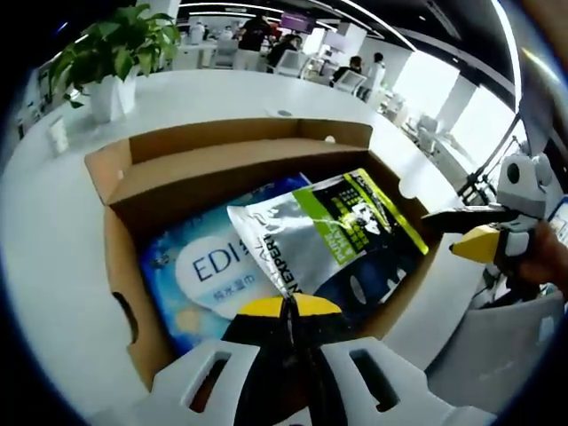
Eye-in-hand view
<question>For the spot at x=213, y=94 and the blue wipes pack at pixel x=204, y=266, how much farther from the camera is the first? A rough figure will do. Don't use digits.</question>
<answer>thirty-two centimetres</answer>
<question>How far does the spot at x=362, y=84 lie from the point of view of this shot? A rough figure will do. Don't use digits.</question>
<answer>two hundred seventy-five centimetres</answer>
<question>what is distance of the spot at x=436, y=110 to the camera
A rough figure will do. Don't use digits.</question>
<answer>three hundred eighteen centimetres</answer>
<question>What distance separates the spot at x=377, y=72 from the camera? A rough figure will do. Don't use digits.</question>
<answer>two hundred forty-eight centimetres</answer>
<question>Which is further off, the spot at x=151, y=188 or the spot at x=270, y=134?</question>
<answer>the spot at x=270, y=134</answer>
